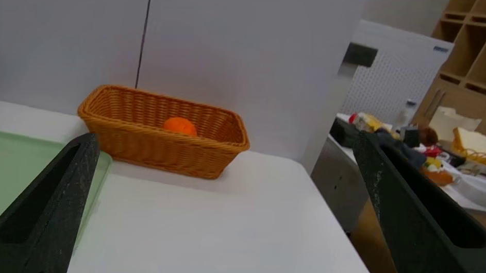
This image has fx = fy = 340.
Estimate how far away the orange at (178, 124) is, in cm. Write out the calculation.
True size: about 5.5 cm
Endpoints: (165, 121), (195, 128)
Size in pixels = sqrt((195 - 165)^2 + (128 - 121)^2) = 31 px
Distance from the camera = focal length * true size / size in pixels = 340 * 5.5 / 31 = 60.3 cm
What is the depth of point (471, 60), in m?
2.508
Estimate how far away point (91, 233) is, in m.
0.424
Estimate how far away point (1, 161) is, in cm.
51.1
